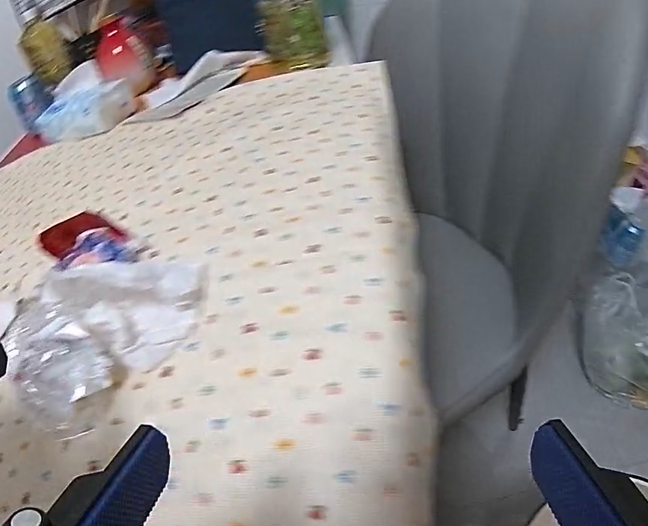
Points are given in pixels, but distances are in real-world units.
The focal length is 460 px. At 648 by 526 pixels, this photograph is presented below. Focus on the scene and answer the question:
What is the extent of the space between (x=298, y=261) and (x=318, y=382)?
0.097m

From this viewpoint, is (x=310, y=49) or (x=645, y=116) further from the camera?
(x=645, y=116)

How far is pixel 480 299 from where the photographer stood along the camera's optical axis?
2.068ft

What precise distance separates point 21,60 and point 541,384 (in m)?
1.518

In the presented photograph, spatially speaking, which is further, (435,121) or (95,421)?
(435,121)

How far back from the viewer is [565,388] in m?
0.938

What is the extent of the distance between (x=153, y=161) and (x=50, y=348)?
0.916 feet

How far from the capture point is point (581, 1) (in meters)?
0.417

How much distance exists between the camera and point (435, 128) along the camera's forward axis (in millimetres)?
703

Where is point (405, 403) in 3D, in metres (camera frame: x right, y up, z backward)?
(0.041, -0.071, -0.222)

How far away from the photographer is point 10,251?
41.4cm

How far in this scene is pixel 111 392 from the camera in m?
0.254

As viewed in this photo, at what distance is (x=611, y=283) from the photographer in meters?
0.845

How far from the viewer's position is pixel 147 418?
9.32 inches

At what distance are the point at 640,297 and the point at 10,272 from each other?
108.6 cm

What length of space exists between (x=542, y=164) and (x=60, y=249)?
0.547 meters

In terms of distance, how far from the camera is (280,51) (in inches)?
23.17

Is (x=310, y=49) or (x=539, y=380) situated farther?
(x=539, y=380)

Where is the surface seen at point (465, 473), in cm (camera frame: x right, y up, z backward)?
(29.2, -43.7, -85.5)

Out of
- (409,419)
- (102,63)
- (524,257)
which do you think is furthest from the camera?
(102,63)

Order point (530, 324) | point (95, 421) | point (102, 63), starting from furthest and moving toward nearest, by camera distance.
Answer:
point (102, 63), point (530, 324), point (95, 421)

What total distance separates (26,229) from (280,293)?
34.6cm

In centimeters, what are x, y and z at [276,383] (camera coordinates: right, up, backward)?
(-2.6, -6.4, -23.9)
